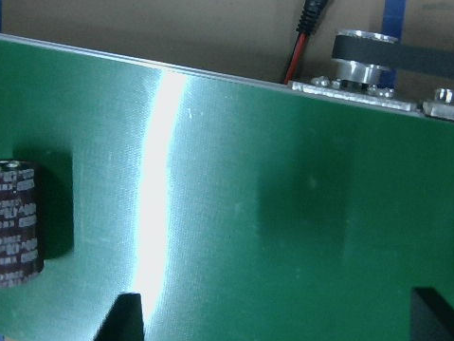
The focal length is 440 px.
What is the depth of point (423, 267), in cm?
16.8
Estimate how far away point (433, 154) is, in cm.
16.1
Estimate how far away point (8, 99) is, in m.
0.207
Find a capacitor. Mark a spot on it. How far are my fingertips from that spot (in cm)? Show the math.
Where the fingertips would meet: pixel (274, 298), depth ≈ 16.0 cm
Capacitor: pixel (4, 208), depth ≈ 19.1 cm
Ahead = object depth - fingertip depth = 19.1 - 16.0 = 3.1 cm
Right of the fingertips ≈ -11.6 cm
Down from the fingertips ≈ -2.7 cm
Distance = √(ahead² + right² + down²) = √(3.1² + (-11.6)² + (-2.7)²) = 12.3 cm
